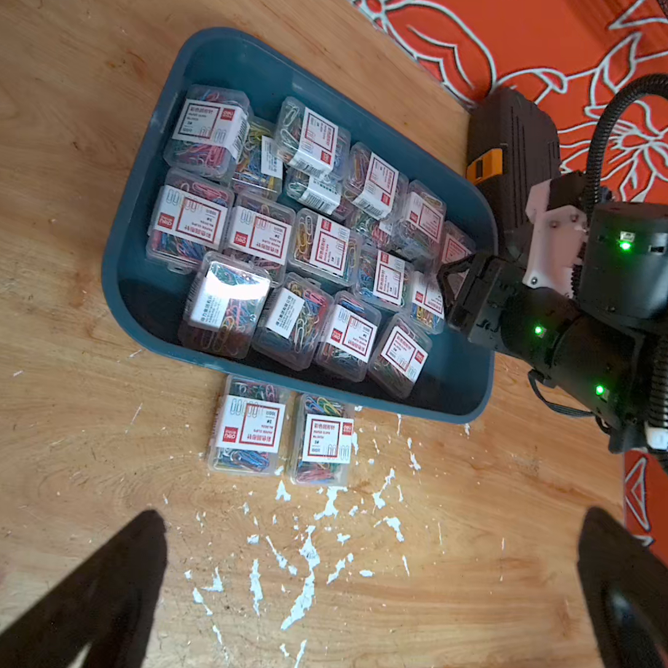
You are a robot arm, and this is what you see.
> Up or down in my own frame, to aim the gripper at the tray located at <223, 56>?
You'd move up.
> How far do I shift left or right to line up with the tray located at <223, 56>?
12.0 centimeters to the left, roughly.
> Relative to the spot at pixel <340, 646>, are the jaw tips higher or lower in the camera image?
In the camera image, the jaw tips appear higher than the spot at pixel <340, 646>.
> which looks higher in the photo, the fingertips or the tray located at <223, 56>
In the photo, the tray located at <223, 56> appears higher than the fingertips.
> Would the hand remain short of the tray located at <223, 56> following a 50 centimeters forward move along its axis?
Nope
